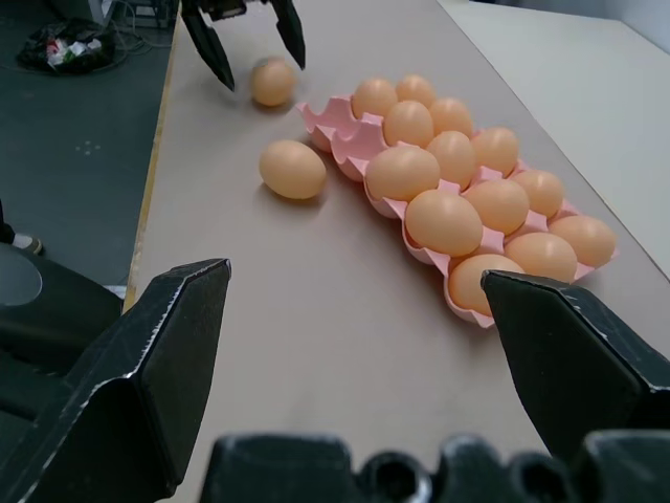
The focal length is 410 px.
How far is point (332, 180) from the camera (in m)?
0.32
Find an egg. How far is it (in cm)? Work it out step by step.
Position in the image: (443, 222)
Endpoints: (407, 211), (482, 233)
Apparent span = sqrt((482 - 407)^2 + (233 - 211)^2) = 78 px
Actual span ≈ 4.7 cm
Distance from the camera = focal length * actual span / apparent span = 410 * 4.7 / 78 = 24.7 cm
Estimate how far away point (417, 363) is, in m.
0.23
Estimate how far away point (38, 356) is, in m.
0.39
